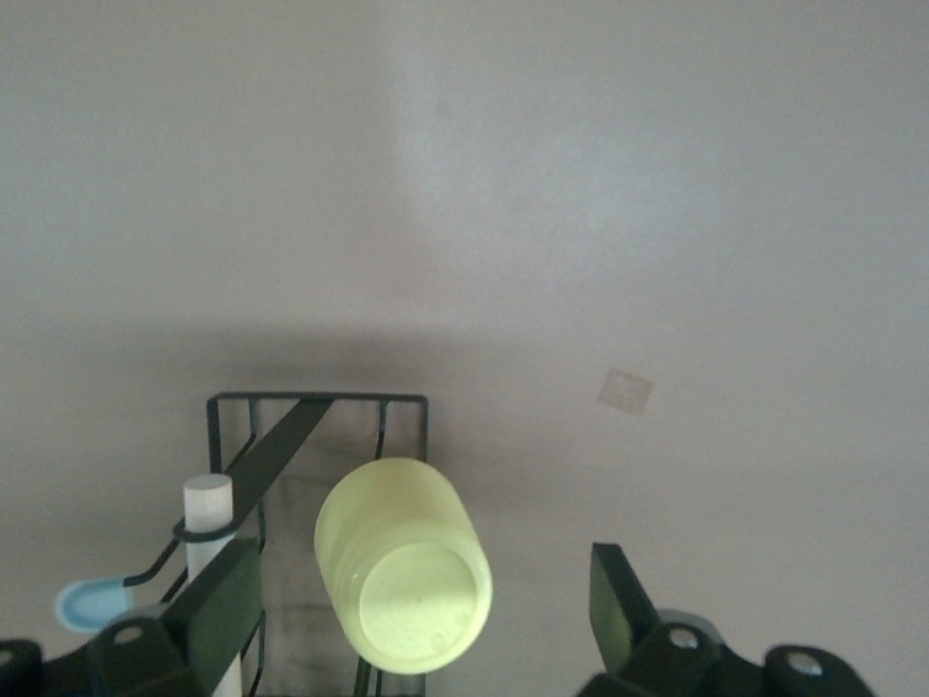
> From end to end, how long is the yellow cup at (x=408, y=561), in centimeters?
Approximately 9.6 cm.
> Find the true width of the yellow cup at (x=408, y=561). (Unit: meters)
About 0.060 m, judging by the image.
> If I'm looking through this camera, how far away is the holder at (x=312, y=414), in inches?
Close to 11.9 in.
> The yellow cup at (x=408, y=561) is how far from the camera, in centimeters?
The camera is 20.2 cm from the yellow cup at (x=408, y=561).
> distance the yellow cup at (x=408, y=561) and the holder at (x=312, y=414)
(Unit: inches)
Roughly 5.0 in in a straight line.
